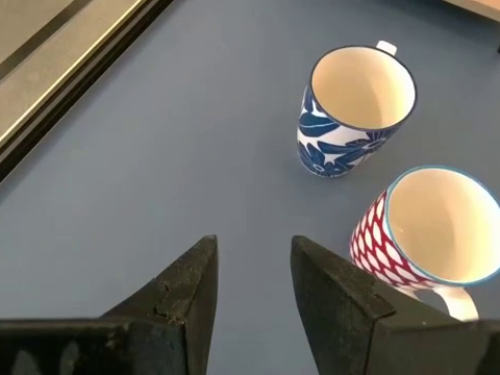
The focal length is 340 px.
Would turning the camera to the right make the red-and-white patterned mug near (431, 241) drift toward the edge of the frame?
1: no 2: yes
1
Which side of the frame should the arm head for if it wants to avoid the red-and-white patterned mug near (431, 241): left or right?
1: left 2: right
1
